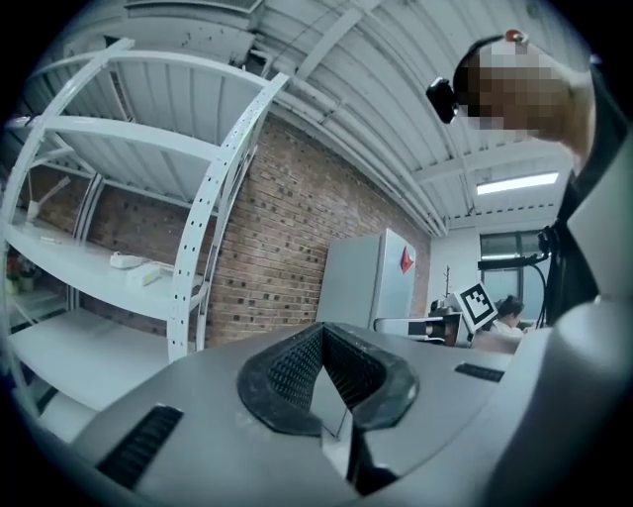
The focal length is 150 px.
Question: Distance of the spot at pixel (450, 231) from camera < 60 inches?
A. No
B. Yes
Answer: A

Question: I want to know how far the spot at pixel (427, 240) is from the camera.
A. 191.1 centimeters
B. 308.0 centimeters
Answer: B

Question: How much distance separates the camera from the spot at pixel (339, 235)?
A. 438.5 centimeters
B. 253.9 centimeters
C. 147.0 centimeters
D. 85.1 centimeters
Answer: C

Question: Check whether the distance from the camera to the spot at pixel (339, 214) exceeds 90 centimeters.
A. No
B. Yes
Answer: B

